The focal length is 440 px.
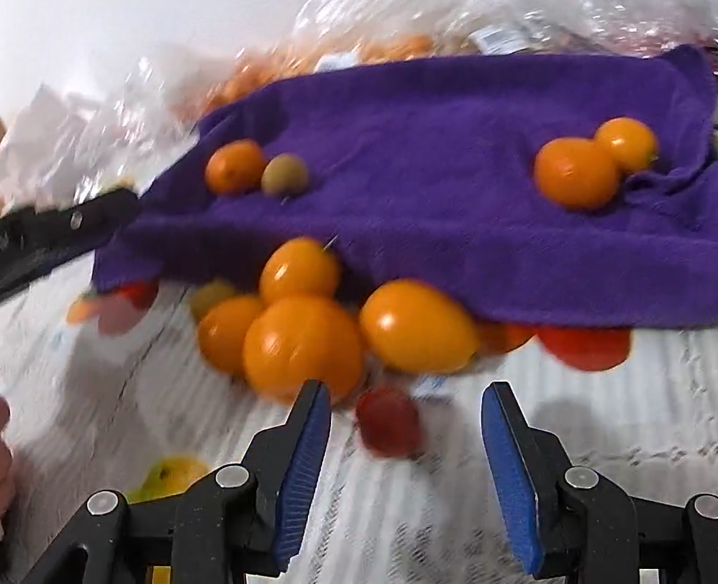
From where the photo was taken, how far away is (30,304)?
0.30 meters

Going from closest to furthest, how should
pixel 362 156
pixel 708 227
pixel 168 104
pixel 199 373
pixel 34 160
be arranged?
pixel 708 227, pixel 199 373, pixel 362 156, pixel 168 104, pixel 34 160

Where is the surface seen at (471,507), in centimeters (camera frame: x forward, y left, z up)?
(12.1, -3.3, -6.6)

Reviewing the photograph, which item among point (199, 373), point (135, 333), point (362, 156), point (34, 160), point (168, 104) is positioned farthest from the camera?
point (34, 160)

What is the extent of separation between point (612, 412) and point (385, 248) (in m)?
0.10

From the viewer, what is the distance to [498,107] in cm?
28.0

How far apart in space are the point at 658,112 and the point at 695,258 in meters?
0.16

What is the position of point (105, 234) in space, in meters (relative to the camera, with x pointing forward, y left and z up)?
(0.183, 0.120, 0.026)

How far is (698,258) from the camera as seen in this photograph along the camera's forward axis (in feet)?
0.38

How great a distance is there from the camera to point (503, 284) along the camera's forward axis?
0.506 ft

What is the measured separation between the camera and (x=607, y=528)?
58mm

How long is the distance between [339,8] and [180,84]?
0.18m

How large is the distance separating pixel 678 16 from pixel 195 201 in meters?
0.39

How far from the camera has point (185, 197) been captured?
0.942 ft

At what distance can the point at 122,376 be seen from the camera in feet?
0.68

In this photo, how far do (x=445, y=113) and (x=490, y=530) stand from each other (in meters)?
0.27

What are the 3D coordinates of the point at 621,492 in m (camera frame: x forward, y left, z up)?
(0.067, -0.048, -0.039)

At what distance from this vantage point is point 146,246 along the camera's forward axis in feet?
0.80

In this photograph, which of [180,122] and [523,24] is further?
[180,122]

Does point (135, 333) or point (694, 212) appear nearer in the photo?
point (694, 212)

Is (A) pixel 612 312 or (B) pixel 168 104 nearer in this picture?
(A) pixel 612 312

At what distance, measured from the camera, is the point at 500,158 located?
237 mm

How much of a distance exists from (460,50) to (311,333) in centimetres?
29.8
